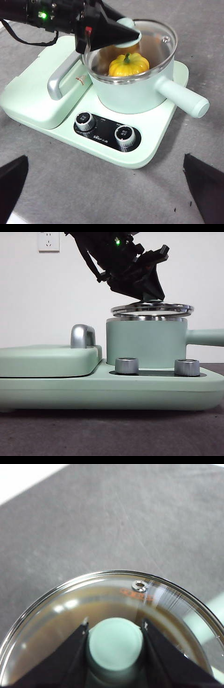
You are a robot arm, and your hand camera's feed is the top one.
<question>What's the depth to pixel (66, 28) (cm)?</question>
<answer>31.4 centimetres</answer>
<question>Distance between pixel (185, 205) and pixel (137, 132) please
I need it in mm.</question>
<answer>131 millimetres</answer>
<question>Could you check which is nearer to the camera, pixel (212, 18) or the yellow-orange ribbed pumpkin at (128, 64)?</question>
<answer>The yellow-orange ribbed pumpkin at (128, 64)</answer>
